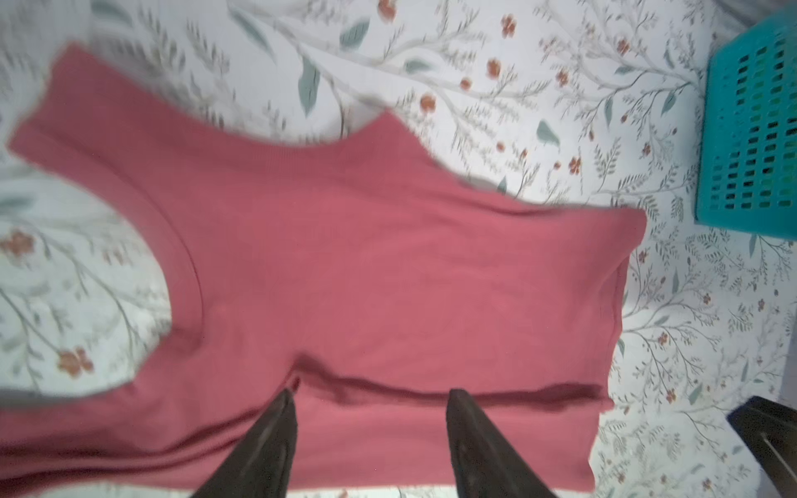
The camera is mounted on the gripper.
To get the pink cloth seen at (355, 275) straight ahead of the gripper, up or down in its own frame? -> down
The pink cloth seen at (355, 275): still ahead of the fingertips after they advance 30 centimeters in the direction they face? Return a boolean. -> false
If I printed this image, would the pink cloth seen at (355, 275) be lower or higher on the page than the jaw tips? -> higher
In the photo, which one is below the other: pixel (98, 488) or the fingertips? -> pixel (98, 488)
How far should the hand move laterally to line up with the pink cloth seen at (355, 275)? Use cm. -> 1.5 centimeters left
